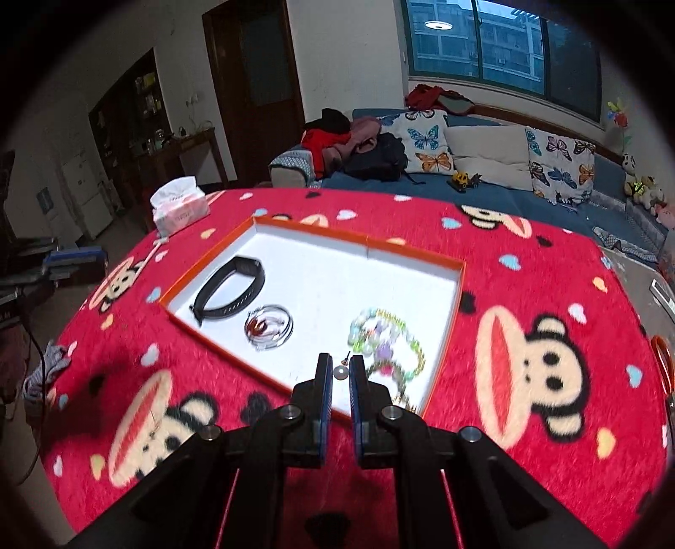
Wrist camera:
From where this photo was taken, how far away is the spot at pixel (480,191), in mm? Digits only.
1202
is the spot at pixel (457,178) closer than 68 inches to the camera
yes
